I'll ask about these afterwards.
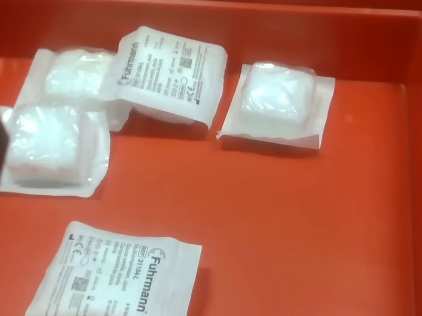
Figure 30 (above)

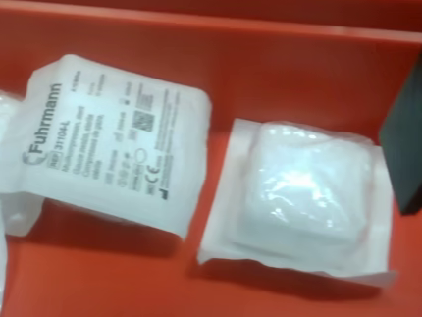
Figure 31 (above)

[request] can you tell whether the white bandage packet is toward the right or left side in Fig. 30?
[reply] right
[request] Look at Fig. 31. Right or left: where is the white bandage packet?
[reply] right
